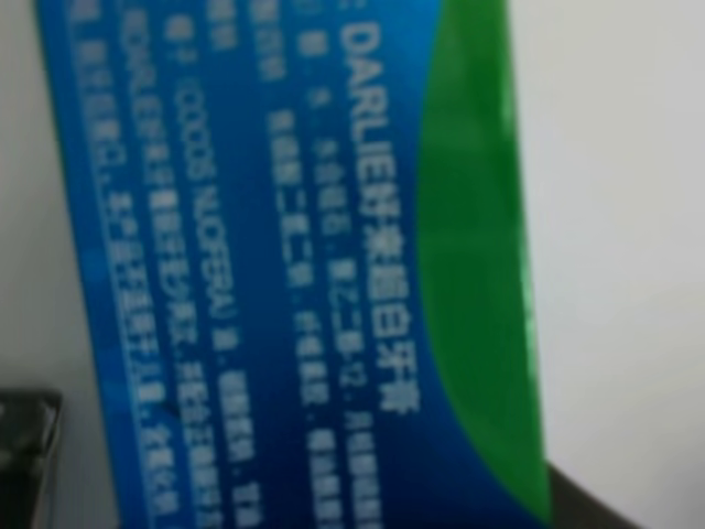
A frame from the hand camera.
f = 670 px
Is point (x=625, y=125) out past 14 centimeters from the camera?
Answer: yes
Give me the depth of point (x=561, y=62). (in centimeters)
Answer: about 19.3 centimeters
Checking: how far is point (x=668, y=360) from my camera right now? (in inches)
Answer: about 9.1 inches
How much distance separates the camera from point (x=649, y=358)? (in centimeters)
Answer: about 22.9 centimeters
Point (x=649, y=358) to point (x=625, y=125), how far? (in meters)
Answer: about 0.080 meters
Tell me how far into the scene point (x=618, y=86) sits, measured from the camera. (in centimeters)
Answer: about 20.2 centimeters
